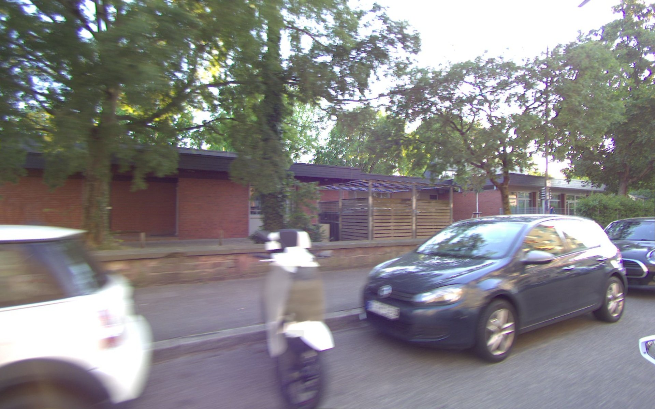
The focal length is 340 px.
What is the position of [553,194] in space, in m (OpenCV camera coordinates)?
(18.44, -0.99, 27.70)

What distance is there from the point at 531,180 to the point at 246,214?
19677mm

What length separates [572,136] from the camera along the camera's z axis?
12014mm

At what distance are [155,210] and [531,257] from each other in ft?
60.5

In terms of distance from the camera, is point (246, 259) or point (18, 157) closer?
point (246, 259)

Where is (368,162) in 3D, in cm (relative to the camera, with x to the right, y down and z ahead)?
(574, -640, 5000)

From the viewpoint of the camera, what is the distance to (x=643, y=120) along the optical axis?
17221 millimetres

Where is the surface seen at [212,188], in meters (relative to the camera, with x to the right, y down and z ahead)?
(-5.81, -0.89, 16.64)

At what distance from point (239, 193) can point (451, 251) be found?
14.5 m

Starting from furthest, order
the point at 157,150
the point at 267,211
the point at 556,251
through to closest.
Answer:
1. the point at 267,211
2. the point at 157,150
3. the point at 556,251

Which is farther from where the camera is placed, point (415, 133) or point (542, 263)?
point (415, 133)

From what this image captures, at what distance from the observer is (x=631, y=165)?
2044 cm

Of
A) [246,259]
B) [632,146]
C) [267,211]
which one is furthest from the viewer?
[632,146]

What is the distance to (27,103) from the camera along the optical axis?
19.2ft

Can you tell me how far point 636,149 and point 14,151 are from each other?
29454 millimetres

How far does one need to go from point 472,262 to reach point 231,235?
48.5 feet

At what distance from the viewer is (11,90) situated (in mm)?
5755

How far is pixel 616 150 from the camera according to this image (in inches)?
684

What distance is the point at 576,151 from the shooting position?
23.4 meters

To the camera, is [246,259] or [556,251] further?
[246,259]

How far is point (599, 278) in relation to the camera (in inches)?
185

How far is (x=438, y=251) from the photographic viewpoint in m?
4.42

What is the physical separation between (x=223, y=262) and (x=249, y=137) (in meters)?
3.43
